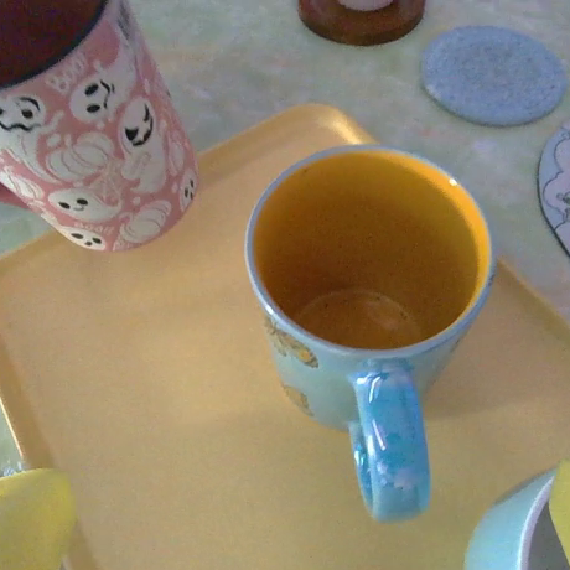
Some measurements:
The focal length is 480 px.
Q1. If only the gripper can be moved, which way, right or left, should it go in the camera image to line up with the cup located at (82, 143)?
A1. left

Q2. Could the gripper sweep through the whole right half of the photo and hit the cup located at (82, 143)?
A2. no

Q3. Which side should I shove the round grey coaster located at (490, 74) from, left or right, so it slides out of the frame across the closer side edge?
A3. left

